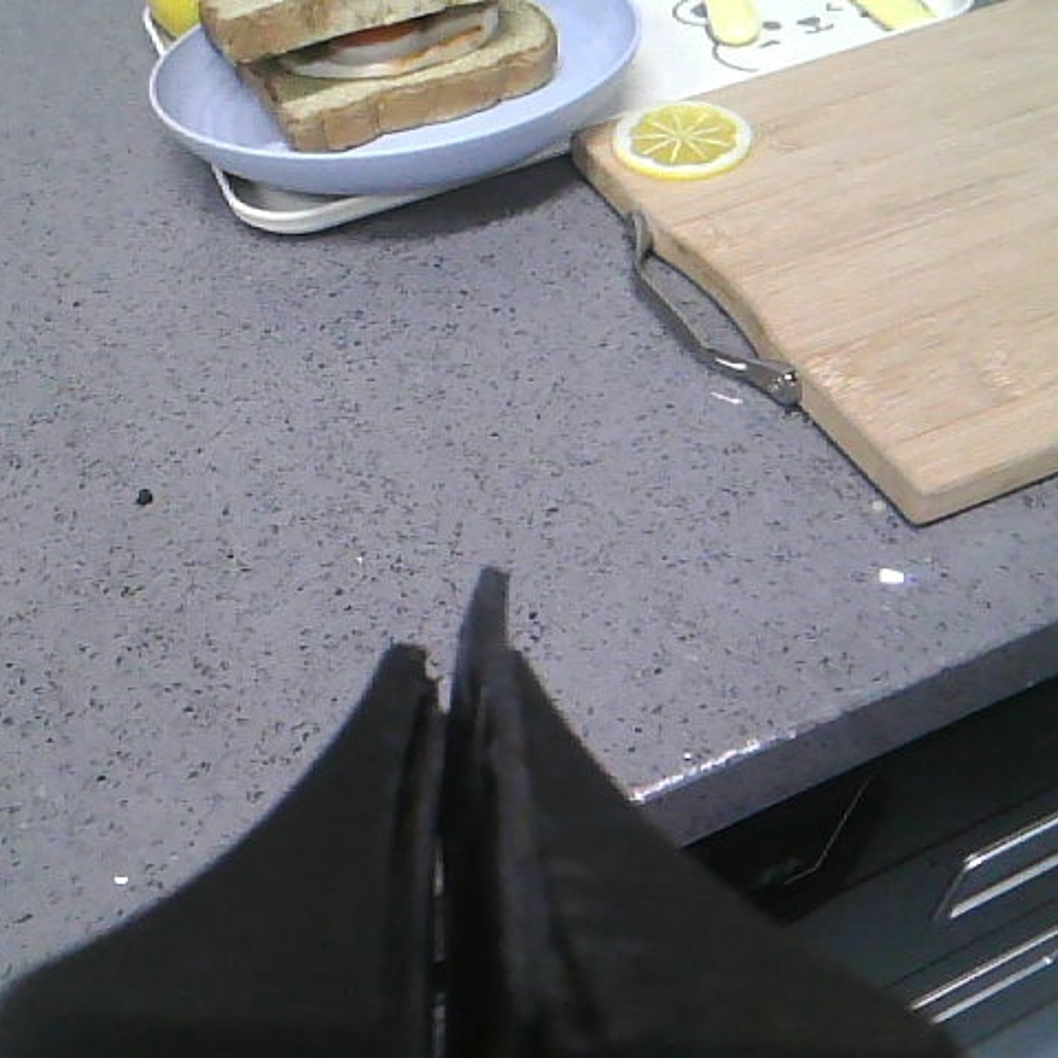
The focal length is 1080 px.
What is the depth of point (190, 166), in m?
0.521
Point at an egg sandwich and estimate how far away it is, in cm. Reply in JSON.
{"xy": [347, 71], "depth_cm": 48.2}
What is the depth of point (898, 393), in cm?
34.6
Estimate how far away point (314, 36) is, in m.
0.458
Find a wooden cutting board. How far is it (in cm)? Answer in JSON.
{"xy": [935, 236], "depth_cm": 39.9}
